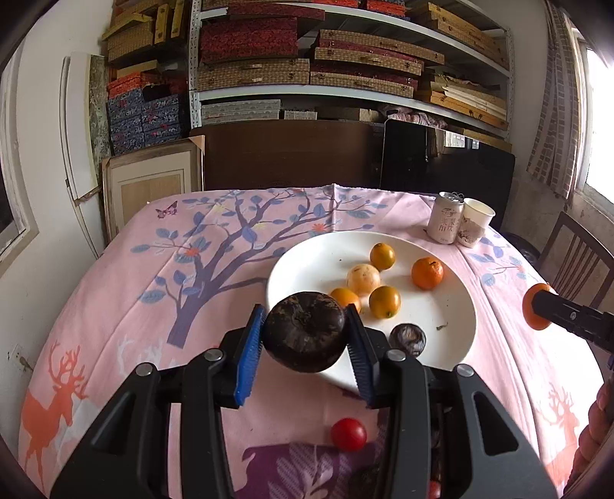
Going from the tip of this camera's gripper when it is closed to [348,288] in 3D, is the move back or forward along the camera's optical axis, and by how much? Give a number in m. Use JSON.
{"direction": "forward", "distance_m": 0.157}

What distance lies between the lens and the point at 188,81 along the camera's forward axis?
2.666 feet

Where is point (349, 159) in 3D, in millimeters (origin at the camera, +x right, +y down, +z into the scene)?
(218, -449, 1069)

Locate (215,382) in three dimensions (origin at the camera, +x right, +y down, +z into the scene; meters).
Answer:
(-0.030, 0.043, 0.067)

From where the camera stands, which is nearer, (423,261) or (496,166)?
(423,261)

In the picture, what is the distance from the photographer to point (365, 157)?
3.487ft

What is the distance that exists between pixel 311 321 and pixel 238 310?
18.6cm

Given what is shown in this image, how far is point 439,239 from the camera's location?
404 millimetres

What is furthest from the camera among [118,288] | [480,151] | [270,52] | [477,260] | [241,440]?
[480,151]

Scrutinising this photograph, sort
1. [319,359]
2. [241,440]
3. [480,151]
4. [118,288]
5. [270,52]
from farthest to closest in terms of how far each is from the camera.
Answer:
[480,151] → [270,52] → [118,288] → [241,440] → [319,359]

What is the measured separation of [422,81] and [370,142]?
547 mm

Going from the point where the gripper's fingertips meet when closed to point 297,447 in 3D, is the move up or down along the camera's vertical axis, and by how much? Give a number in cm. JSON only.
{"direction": "down", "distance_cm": 12.7}

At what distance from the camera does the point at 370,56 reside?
78.6 centimetres

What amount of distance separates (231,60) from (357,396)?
120.9cm

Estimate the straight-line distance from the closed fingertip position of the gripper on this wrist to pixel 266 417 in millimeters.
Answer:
120

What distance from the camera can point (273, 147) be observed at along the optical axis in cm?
102.6

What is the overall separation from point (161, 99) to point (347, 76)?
3.156 feet

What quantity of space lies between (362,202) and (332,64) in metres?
0.840

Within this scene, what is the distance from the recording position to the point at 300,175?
1.096 m

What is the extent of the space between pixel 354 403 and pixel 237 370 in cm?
16.2

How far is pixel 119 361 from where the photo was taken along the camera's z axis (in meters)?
0.182

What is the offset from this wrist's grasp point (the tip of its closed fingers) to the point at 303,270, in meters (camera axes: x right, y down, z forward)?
(0.000, -0.011, 0.179)

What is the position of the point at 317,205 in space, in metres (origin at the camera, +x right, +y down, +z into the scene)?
(0.029, -0.098, 0.488)

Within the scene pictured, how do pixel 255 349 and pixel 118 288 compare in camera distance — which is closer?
pixel 255 349

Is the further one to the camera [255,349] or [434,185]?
[434,185]

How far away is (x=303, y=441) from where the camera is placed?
15.1 cm

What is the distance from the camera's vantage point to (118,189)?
0.949m
